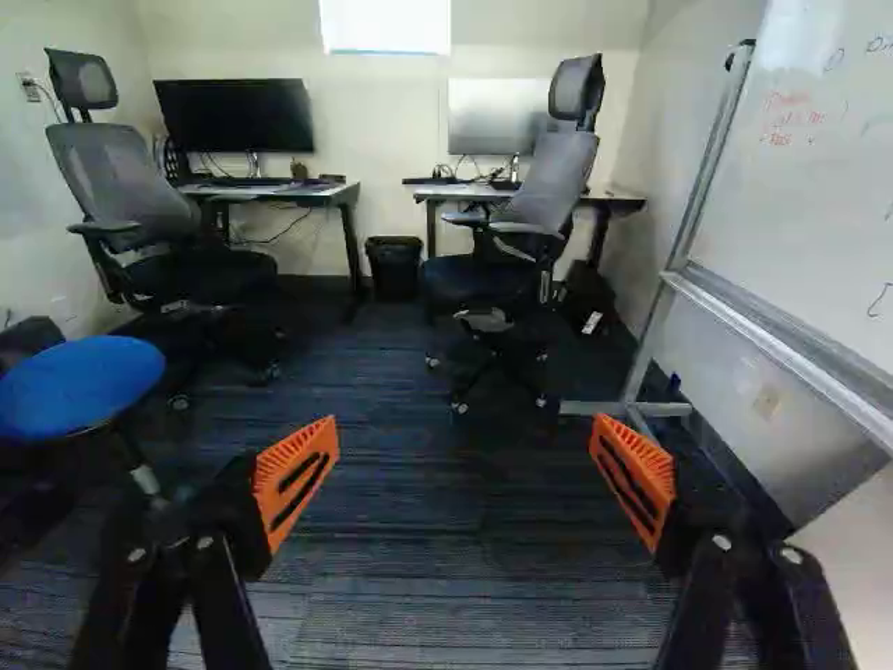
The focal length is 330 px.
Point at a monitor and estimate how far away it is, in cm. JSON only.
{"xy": [212, 115], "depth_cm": 181.7}
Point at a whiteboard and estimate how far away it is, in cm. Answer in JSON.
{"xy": [796, 229], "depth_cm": 66.2}
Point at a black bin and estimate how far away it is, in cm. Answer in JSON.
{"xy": [395, 254], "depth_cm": 219.9}
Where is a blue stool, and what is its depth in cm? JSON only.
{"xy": [122, 366], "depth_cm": 72.6}
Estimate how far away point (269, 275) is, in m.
1.457
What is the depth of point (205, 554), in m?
0.098
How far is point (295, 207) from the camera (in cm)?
226.1
